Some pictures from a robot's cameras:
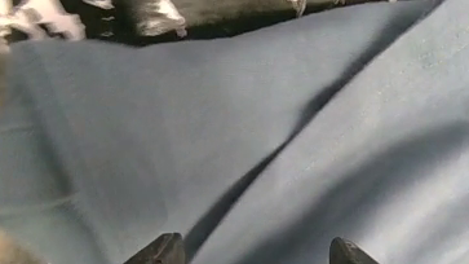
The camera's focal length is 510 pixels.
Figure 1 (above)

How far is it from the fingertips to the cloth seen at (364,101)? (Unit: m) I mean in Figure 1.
0.075 metres.

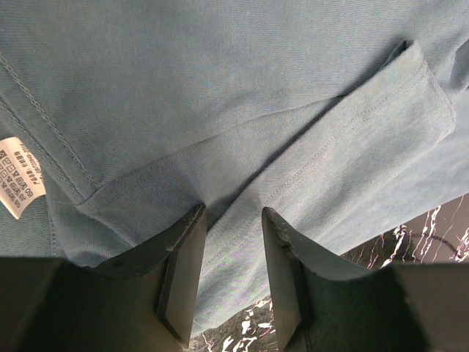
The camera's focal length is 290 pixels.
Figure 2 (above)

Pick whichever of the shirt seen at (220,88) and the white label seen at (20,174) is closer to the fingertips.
The shirt.

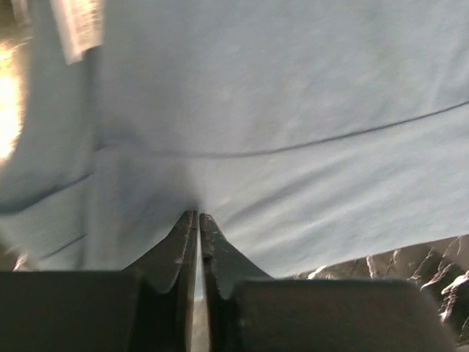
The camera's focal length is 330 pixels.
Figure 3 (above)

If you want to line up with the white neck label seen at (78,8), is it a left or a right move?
Left.

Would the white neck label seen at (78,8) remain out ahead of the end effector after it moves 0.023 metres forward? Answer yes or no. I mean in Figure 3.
Yes.

